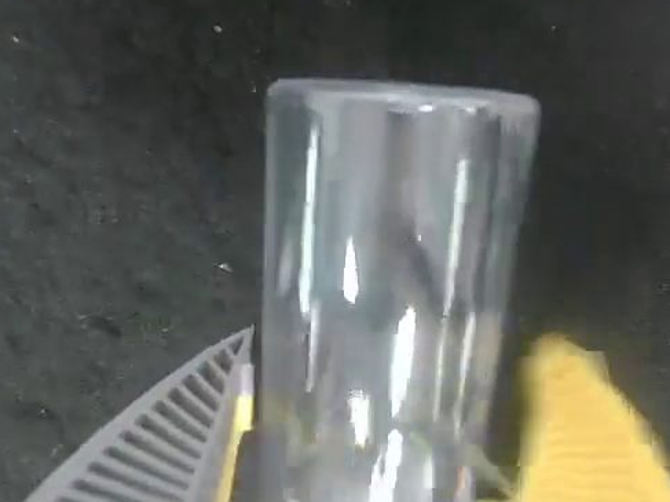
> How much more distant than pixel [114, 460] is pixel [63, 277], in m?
0.079 meters.
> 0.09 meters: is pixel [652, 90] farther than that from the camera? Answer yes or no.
Yes.
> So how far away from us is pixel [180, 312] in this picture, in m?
0.171 meters.
